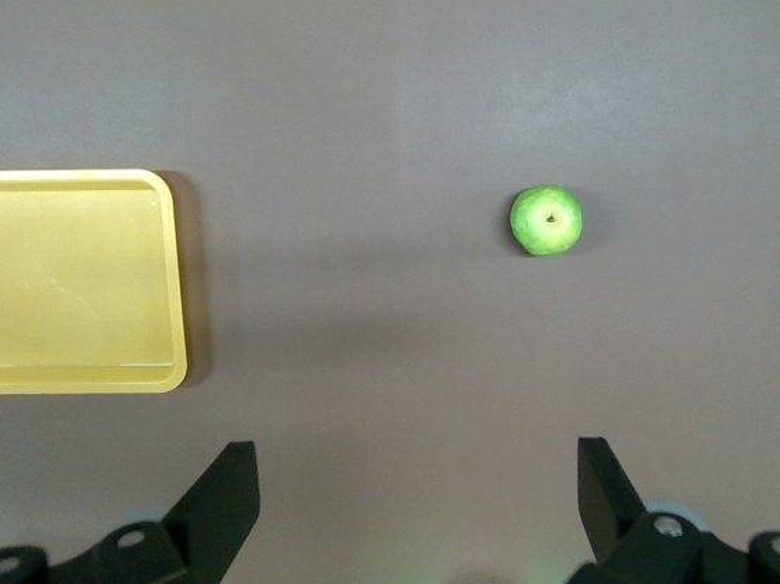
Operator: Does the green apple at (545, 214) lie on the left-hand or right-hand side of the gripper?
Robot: right
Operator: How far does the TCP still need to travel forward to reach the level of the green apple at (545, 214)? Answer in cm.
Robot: 41.3 centimetres
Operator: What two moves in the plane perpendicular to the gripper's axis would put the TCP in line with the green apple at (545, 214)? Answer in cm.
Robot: right 11.0 centimetres, then up 5.1 centimetres
